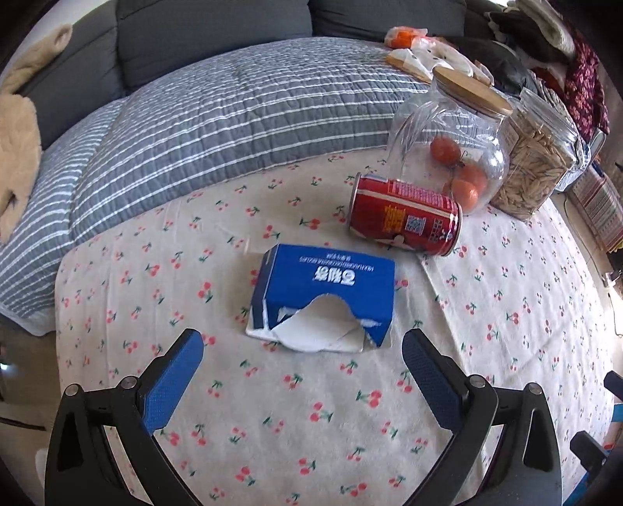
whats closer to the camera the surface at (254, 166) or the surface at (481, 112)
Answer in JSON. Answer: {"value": "surface at (481, 112)"}
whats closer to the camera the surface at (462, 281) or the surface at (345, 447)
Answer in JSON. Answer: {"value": "surface at (345, 447)"}
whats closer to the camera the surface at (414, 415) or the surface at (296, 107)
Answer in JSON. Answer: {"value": "surface at (414, 415)"}
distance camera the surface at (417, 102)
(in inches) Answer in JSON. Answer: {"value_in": 6.0}
